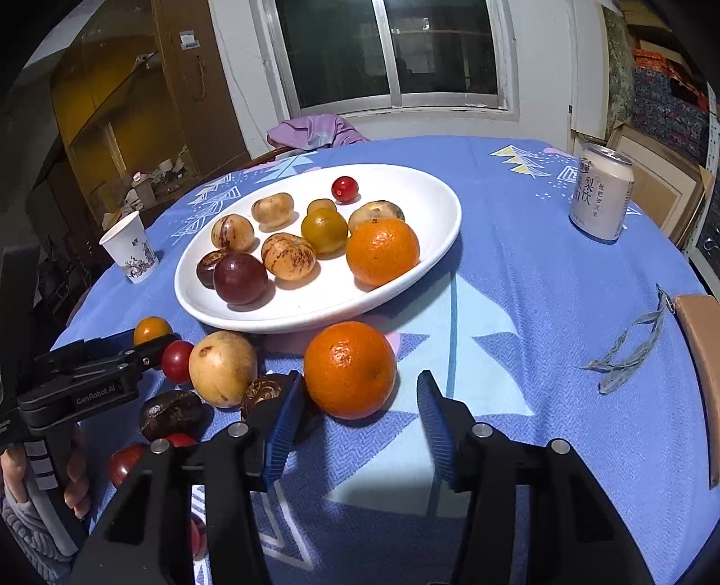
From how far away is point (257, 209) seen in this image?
0.845 feet

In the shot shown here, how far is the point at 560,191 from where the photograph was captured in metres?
0.270

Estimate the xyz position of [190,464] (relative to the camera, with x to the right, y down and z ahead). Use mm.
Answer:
(-52, 47, 62)

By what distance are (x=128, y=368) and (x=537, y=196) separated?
424 mm

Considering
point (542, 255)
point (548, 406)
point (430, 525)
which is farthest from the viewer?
point (542, 255)

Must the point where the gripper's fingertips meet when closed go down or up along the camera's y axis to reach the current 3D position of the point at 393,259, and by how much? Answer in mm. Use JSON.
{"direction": "up", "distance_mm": 64}

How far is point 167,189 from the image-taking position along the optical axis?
1.020m

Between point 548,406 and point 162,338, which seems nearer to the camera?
point 548,406

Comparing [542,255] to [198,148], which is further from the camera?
[198,148]

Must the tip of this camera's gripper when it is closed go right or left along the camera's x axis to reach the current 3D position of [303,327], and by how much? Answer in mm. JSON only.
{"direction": "left", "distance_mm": 32}

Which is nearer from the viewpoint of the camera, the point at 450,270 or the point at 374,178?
the point at 450,270

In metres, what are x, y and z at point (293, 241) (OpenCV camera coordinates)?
(-0.048, -0.046, 0.187)

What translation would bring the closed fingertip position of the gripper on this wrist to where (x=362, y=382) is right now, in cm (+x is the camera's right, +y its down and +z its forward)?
(-0.1, -0.5, -1.6)

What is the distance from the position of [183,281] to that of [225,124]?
1326mm

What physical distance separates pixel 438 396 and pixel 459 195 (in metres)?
0.264

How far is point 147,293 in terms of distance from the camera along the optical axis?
26.5cm

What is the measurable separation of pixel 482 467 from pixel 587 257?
23.1 centimetres

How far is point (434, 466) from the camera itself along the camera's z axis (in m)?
0.110

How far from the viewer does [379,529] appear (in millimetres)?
93

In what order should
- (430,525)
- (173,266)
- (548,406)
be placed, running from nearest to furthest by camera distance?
1. (430,525)
2. (548,406)
3. (173,266)

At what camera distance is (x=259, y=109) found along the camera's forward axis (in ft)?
3.526

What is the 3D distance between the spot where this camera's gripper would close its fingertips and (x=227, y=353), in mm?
75

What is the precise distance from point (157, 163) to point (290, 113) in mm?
911

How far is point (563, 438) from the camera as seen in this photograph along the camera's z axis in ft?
0.325

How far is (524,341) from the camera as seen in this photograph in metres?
0.145

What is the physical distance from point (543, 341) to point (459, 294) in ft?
0.218

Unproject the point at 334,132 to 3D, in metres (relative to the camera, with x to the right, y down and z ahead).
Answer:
(-0.105, -0.661, 0.898)
